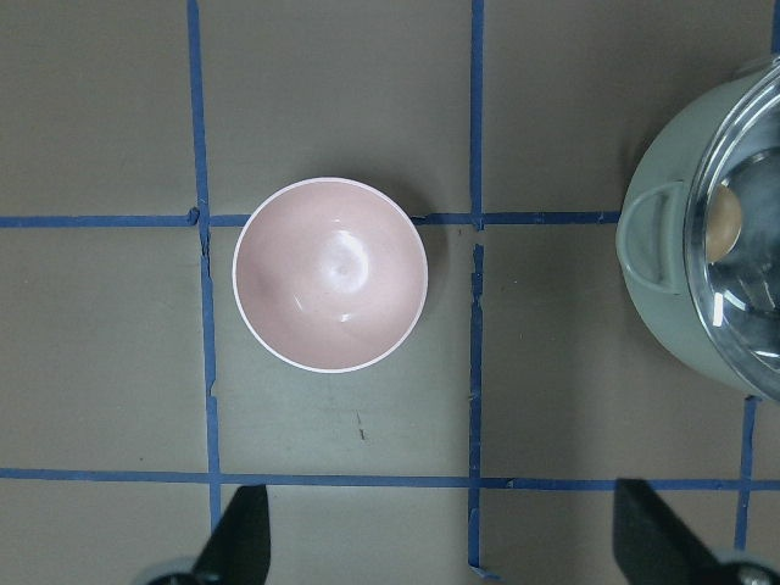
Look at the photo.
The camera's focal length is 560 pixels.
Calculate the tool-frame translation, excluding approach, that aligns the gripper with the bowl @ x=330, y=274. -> Left: 6.7 centimetres; up: 3.9 centimetres.
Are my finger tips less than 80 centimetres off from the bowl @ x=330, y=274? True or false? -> True.
